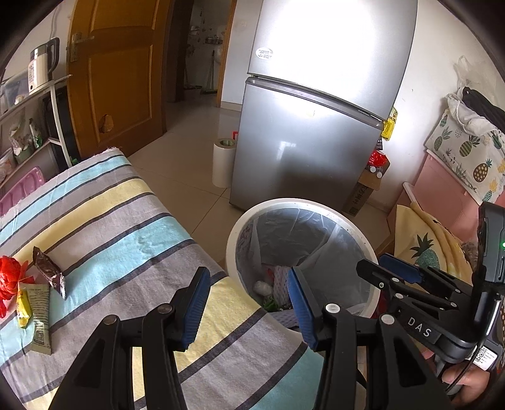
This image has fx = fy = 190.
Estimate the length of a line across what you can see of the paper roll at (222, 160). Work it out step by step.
Real size ~ 27.1 cm
Edges: (220, 187), (225, 138)
Size in pixels = sqrt((225 - 220)**2 + (187 - 138)**2) = 49 px
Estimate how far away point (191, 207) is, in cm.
93.3
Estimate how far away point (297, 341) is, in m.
0.146
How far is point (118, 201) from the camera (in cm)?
21.9
